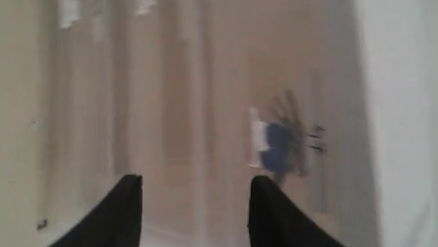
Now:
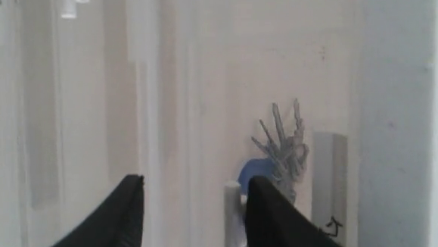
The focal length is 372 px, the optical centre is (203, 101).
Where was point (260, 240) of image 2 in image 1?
on the gripper
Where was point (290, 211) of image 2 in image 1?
on the gripper
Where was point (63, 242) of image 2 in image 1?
on the gripper
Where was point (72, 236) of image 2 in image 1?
on the gripper
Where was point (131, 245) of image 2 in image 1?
on the gripper
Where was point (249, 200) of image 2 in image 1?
on the gripper
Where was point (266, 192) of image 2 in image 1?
on the gripper
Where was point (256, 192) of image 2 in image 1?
on the gripper
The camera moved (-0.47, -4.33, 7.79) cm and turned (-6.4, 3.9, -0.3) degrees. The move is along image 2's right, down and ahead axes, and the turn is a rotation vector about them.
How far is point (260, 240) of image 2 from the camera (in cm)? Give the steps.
Match in image 1: it moves with the camera, so can't triangulate
Depth ≈ 10.2 cm
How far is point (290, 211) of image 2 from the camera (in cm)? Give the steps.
Match in image 1: it moves with the camera, so can't triangulate
Depth ≈ 9.4 cm
